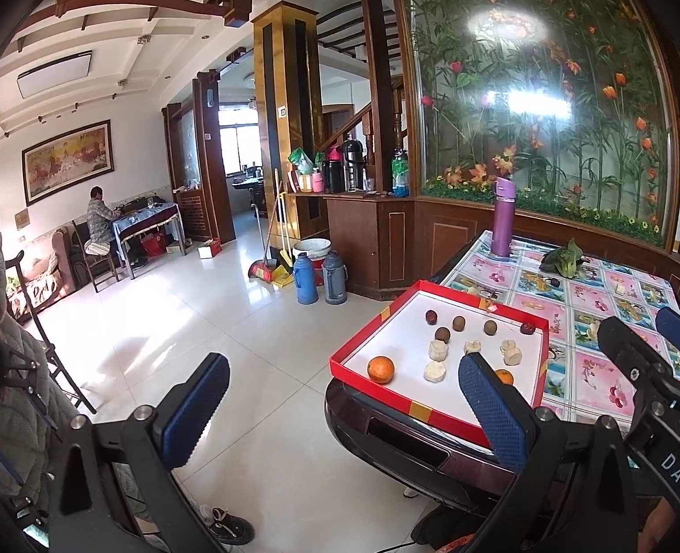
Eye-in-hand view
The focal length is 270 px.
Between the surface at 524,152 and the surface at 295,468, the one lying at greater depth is the surface at 524,152.
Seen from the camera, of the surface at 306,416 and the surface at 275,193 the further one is the surface at 275,193.
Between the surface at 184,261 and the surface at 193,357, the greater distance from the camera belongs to the surface at 184,261.
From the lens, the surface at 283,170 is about 6.8 feet away.
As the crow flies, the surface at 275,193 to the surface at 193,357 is 4.9 feet.
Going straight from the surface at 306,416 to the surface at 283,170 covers 5.9 feet.
